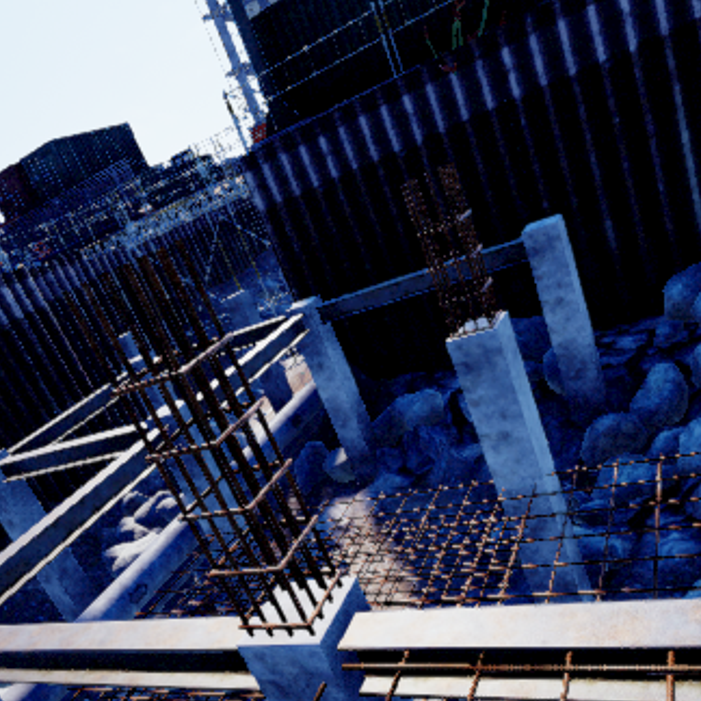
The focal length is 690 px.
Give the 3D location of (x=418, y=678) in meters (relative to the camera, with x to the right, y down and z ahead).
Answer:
(0.40, 1.94, 3.85)

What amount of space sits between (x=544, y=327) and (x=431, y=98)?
16.7 ft

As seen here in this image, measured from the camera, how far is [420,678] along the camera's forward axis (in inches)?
152

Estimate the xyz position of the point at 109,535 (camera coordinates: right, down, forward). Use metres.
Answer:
(-6.36, 4.90, 17.31)

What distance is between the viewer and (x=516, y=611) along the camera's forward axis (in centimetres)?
360

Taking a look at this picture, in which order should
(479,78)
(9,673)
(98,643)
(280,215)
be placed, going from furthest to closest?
(280,215), (479,78), (9,673), (98,643)

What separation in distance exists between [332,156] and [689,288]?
7662 mm

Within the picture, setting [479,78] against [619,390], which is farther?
[479,78]

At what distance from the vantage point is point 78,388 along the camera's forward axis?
20.9 metres

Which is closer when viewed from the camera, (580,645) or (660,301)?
(580,645)

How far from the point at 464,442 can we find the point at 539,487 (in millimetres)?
6356

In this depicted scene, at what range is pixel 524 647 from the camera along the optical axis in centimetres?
332

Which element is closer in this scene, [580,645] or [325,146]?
[580,645]

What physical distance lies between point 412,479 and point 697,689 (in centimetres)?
1140

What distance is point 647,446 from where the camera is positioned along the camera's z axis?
12.0 meters

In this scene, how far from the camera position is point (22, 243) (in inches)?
1411

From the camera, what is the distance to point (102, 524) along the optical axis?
18.8m

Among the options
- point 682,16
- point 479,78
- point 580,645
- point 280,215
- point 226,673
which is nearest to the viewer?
point 580,645

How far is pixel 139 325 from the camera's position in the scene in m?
29.5

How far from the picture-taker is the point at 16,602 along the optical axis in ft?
49.6

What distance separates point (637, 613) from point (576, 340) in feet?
32.8

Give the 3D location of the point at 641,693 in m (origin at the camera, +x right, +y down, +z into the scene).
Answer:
(1.42, 1.69, 3.24)

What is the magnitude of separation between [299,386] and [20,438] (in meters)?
9.42
